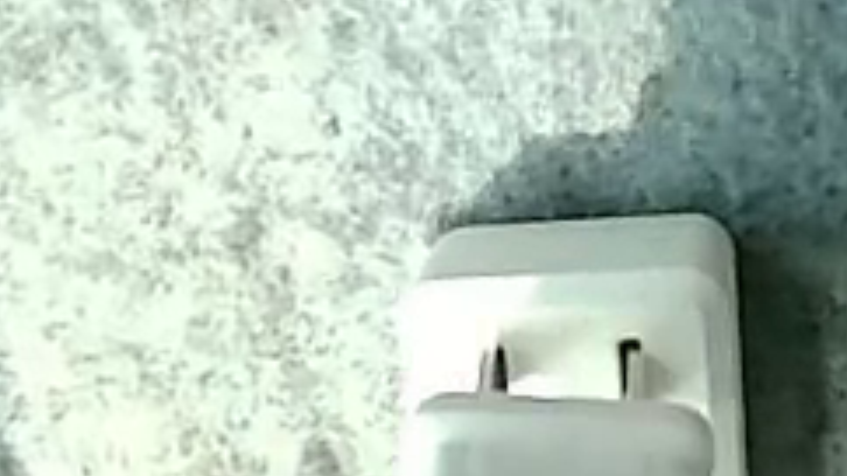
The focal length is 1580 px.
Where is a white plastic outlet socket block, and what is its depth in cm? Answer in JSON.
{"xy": [558, 292], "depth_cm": 13.6}
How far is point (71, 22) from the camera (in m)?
0.152
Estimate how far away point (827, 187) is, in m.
0.146
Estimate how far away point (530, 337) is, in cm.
13.8
